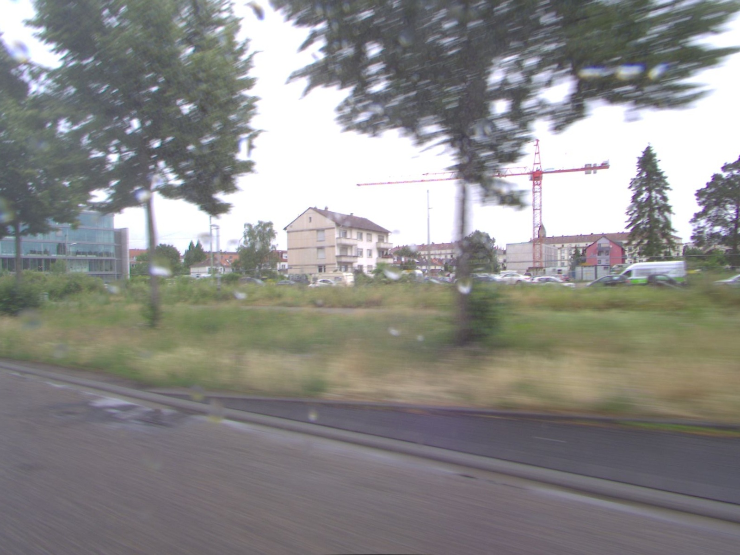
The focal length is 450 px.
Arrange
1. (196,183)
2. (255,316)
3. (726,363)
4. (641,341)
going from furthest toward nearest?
(255,316), (196,183), (641,341), (726,363)

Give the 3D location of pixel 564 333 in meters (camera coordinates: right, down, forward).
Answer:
(4.18, 1.17, 9.68)

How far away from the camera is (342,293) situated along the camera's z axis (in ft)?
73.7

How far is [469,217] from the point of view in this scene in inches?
331

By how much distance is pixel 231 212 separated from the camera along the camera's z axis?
1534 centimetres

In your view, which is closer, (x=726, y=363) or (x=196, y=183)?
(x=726, y=363)

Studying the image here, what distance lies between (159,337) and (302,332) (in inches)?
134

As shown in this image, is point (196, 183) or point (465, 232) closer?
point (465, 232)

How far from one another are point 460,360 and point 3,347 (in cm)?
999

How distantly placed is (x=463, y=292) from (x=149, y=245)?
32.3ft

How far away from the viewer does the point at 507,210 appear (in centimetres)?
1030

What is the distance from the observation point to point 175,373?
23.9ft

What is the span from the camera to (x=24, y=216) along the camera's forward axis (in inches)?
766

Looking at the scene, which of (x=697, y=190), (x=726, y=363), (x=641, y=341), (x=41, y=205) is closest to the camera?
(x=726, y=363)

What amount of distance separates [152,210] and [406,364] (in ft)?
32.7

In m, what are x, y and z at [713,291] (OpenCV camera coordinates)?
(11.67, 0.45, 15.26)

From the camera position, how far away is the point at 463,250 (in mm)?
8440

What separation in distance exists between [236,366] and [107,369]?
2687 millimetres

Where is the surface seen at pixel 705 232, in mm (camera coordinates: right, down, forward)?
(49729, -6392, 66800)

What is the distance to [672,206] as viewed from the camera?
63303 millimetres

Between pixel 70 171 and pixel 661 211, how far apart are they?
73393 millimetres

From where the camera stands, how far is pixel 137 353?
8405 millimetres
